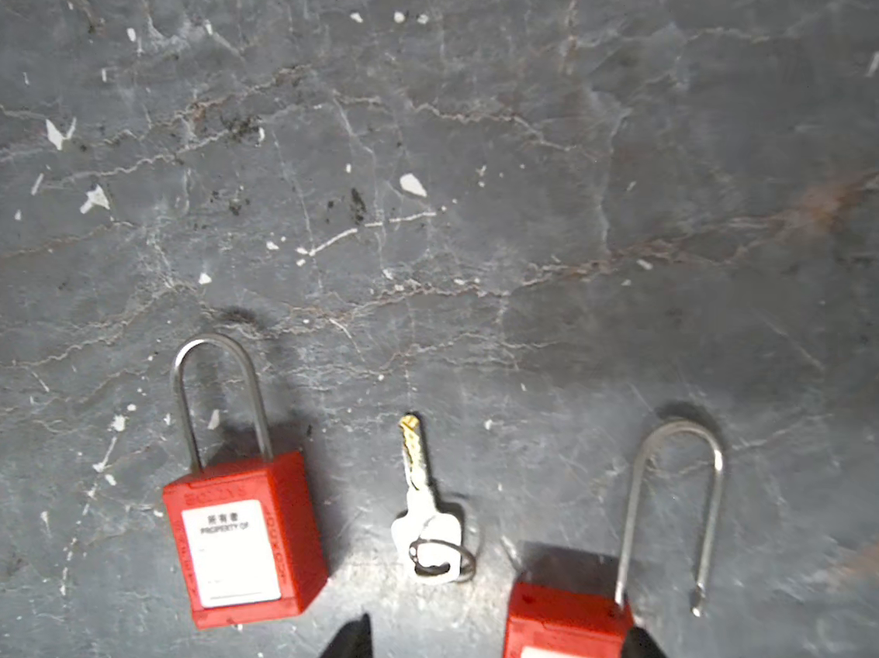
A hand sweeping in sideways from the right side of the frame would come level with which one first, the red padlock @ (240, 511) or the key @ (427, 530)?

the key

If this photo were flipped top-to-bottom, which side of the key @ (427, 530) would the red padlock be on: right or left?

left

